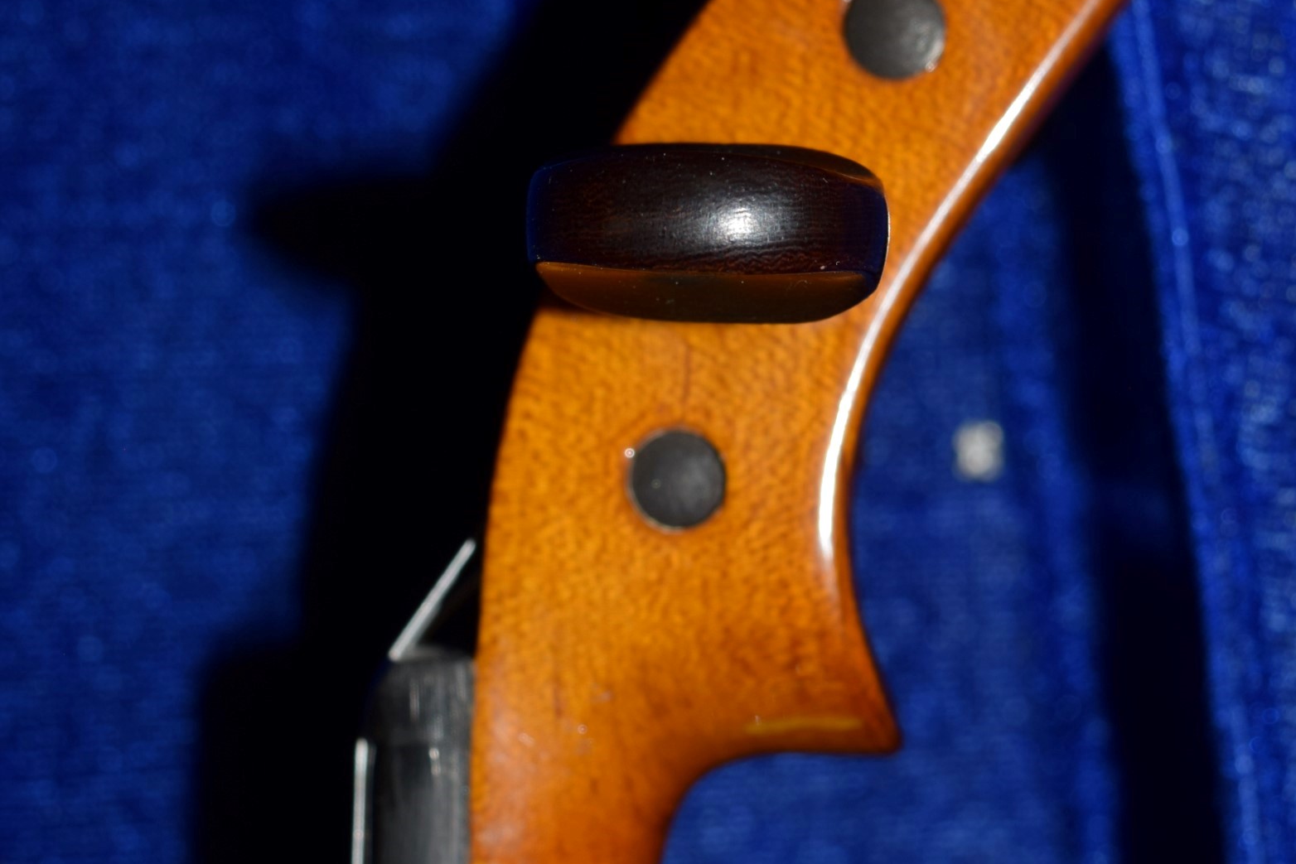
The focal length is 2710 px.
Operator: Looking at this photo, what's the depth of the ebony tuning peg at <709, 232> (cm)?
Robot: 17.7 cm
